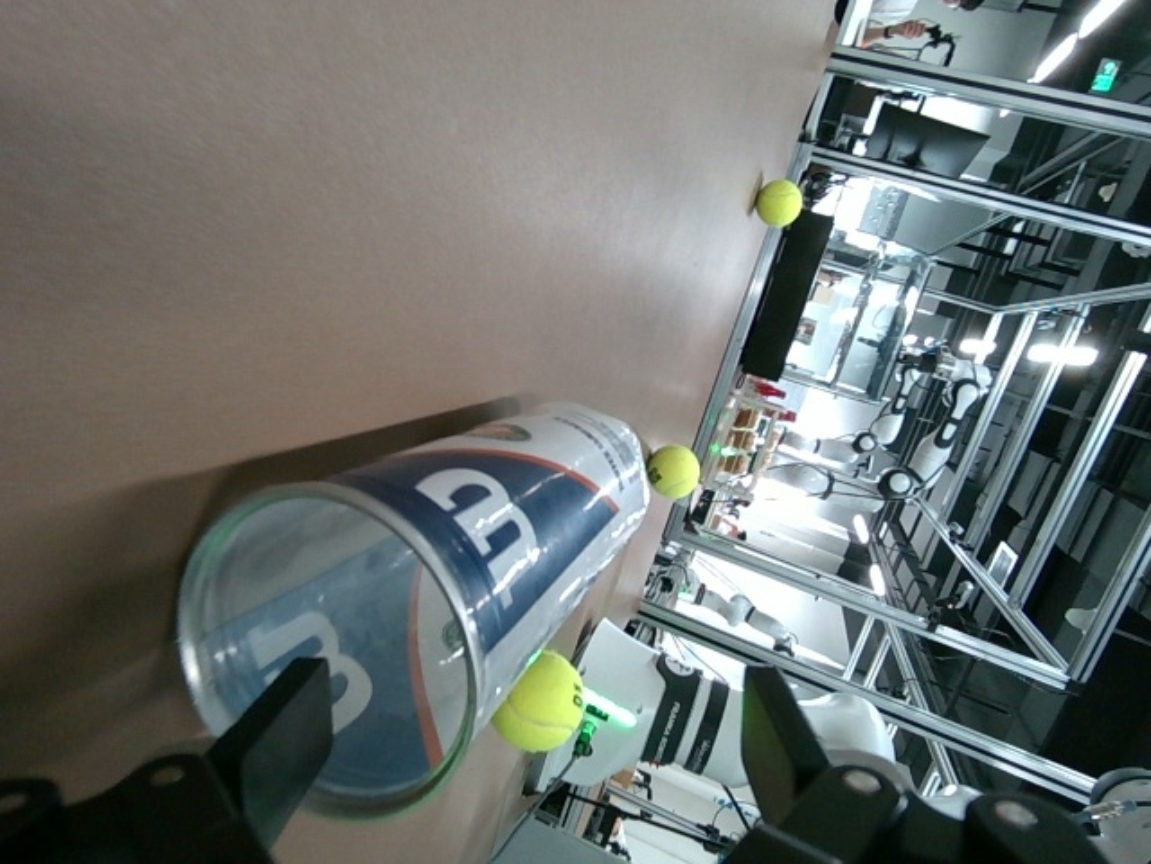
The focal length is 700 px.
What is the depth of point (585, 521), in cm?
22.5
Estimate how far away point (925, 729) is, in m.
1.419
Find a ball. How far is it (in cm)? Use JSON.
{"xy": [536, 719], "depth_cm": 46.6}
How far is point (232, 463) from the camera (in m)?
0.158
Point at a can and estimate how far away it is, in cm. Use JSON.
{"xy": [441, 535], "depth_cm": 16.1}
